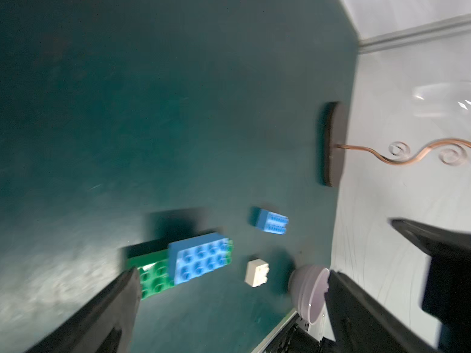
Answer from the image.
What advance is still needed to bring the fingertips level with the green building block @ x=151, y=263?
To be level with the green building block @ x=151, y=263, the gripper must still advance 6.8 cm.
Checking: how far is the blue brick @ x=272, y=222 from my camera right now?
In this image, the depth of the blue brick @ x=272, y=222 is roughly 34.4 cm.
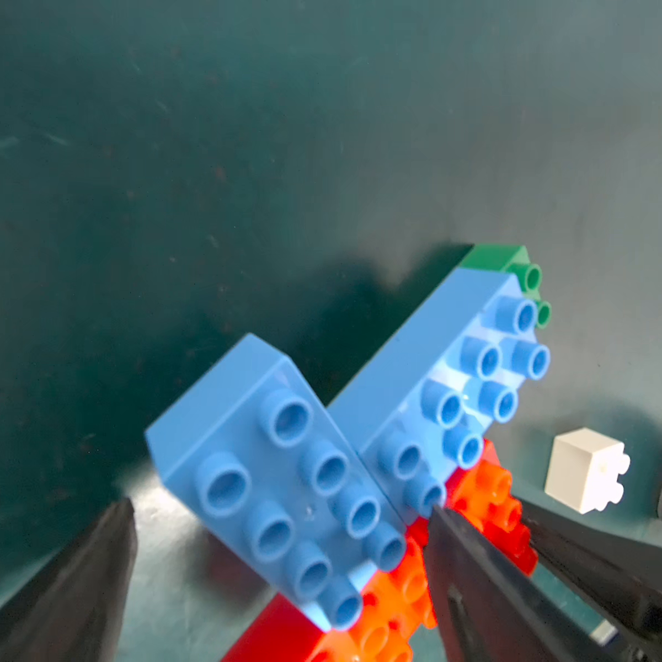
What advance is still needed to bring the fingertips level with the green building block?
To be level with the green building block, the gripper must still advance 6.7 cm.
Checking: how far is the blue brick @ x=252, y=453 from my camera right now?
In this image, the depth of the blue brick @ x=252, y=453 is roughly 7.5 cm.
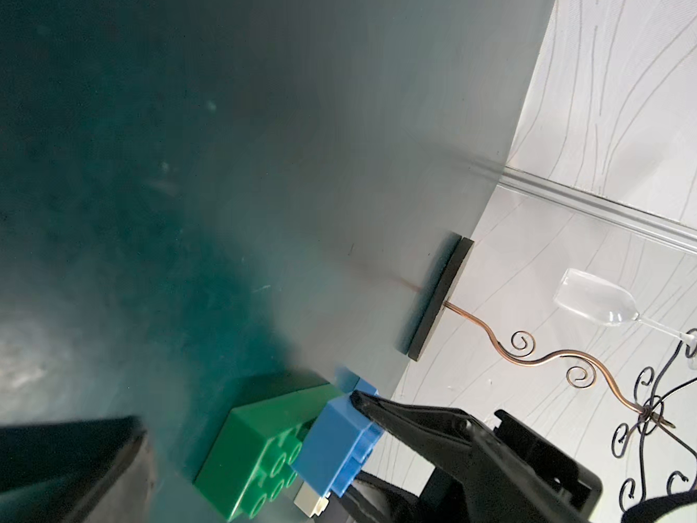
What advance is still needed to bring the fingertips level with the green building block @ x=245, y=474?
To be level with the green building block, the gripper must still advance 1.8 cm.
Checking: how far is the blue brick @ x=342, y=437 from my camera right now?
In this image, the depth of the blue brick @ x=342, y=437 is roughly 14.8 cm.
